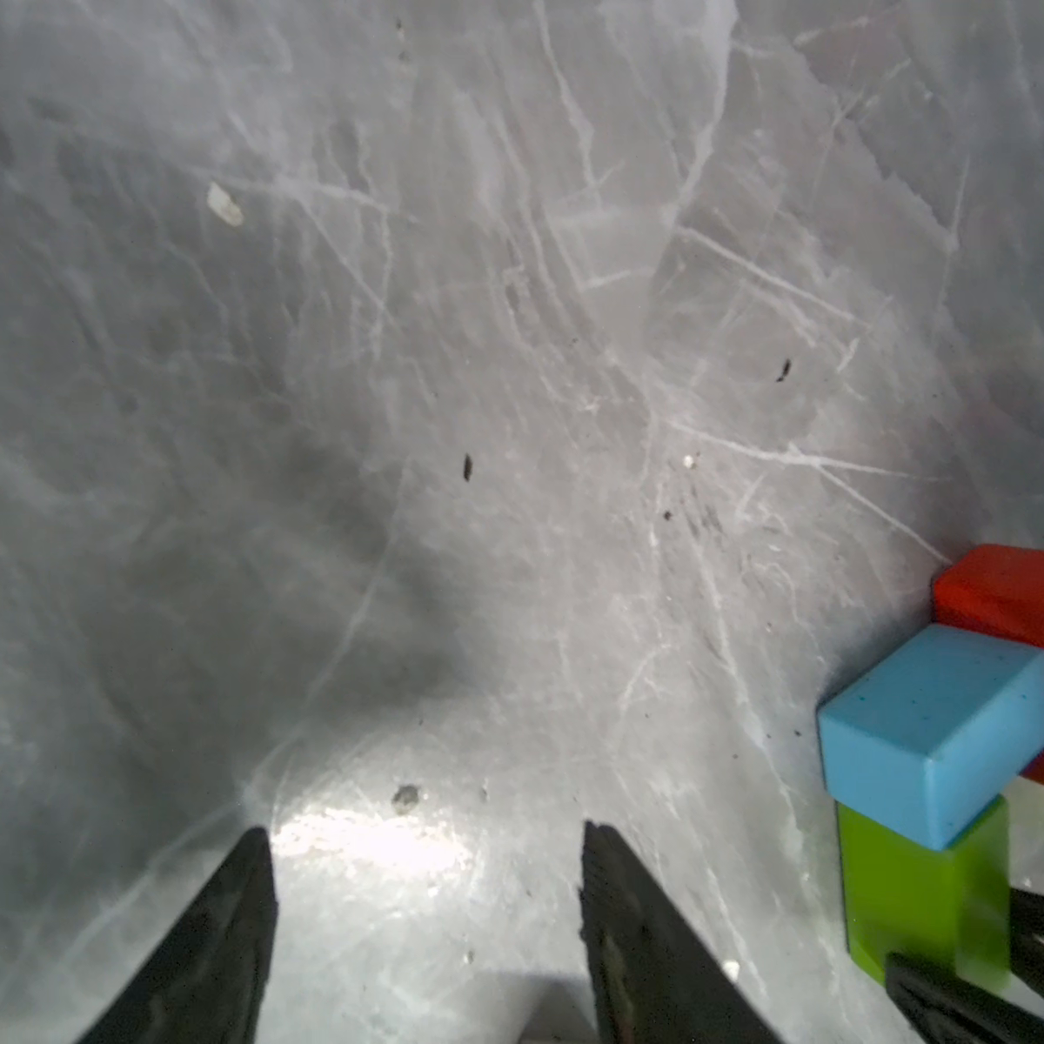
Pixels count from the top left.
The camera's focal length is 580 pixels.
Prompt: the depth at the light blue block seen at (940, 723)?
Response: The camera is 14.9 cm from the light blue block seen at (940, 723).

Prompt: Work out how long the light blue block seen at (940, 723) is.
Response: Somewhere around 6.4 cm.

